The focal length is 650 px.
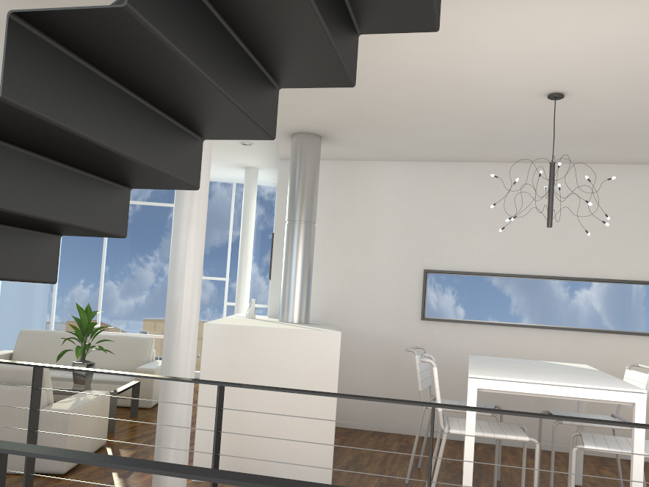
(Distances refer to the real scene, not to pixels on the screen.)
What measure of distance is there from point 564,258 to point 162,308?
4794mm

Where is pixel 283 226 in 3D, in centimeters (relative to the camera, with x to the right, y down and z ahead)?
(-35, -14, 554)

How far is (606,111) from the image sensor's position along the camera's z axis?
379cm

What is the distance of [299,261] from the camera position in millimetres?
4585

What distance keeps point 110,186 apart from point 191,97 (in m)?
0.52

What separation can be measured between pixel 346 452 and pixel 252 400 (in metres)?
1.17

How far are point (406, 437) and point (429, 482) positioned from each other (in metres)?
3.22

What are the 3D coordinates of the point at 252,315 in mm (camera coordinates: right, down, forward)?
(-550, 553, 4970)

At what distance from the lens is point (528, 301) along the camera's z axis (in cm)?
513

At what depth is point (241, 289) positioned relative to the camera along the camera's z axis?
688cm

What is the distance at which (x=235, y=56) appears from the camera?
170cm

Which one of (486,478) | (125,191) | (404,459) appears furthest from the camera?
(404,459)

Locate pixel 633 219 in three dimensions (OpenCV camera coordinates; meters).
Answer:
(2.32, -0.17, 4.95)

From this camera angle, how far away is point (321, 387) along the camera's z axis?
3506 millimetres

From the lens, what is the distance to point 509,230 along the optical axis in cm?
514

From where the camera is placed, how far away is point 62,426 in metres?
3.34

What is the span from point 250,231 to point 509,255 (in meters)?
2.90

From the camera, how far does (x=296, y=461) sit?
3.46 metres

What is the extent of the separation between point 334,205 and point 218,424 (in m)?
3.51

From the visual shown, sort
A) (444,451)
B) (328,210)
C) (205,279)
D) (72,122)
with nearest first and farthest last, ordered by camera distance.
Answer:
1. (72,122)
2. (444,451)
3. (328,210)
4. (205,279)

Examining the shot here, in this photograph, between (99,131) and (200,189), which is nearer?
(99,131)

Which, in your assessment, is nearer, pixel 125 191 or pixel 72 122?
pixel 72 122

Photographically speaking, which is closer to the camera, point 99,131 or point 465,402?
point 99,131
